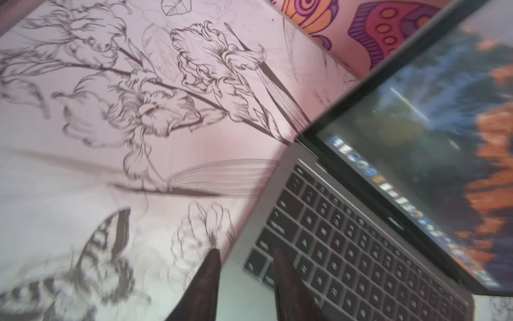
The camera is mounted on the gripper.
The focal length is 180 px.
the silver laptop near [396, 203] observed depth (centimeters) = 18.5
